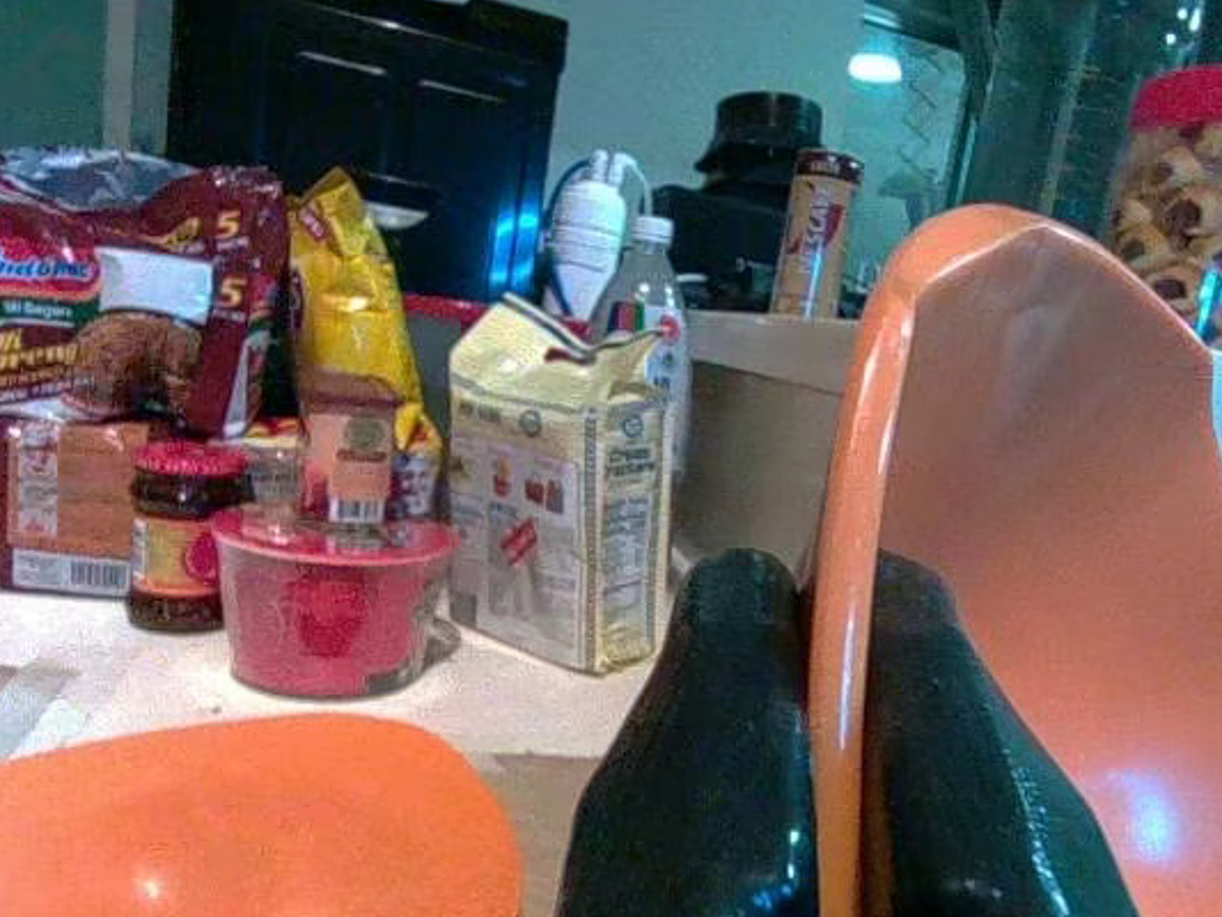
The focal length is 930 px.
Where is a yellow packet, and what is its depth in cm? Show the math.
Pixel: (342, 276)
Opposite edges: (293, 332), (402, 304)
Apparent size = √((402 - 293)² + (332 - 304)²) = 113 px
Real size ≈ 6.8 cm
Depth = focal length · real size / apparent size = 930 · 6.8 / 113 = 56.0 cm
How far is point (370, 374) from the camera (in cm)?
57.3
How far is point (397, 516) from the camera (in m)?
0.576
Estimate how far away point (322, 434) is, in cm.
48.7
